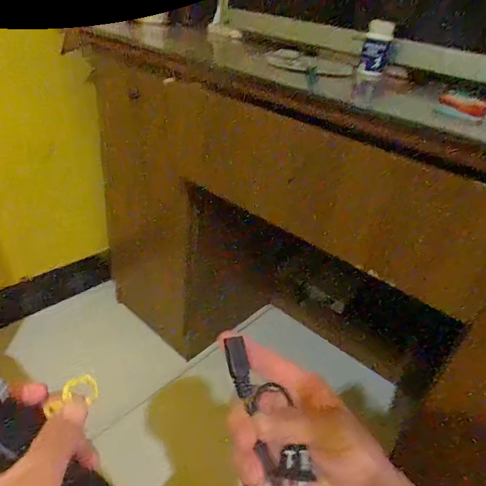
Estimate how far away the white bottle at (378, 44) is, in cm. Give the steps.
Edge pixels: (383, 20), (369, 76)
True size ≈ 10.4 cm
Size in pixels = √((383 - 369)² + (76 - 20)²) = 58 px
Focal length ≈ 390 px
Depth = focal length · true size / size in pixels = 390 · 10.4 / 58 = 69.9 cm
